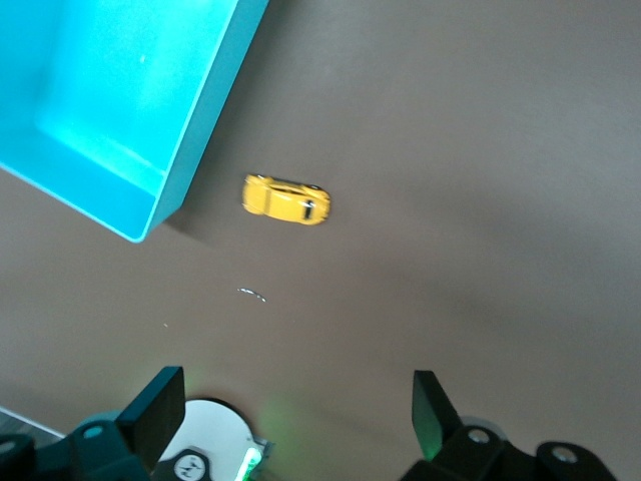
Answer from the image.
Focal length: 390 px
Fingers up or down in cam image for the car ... up
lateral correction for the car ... left
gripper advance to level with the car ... 32.9cm
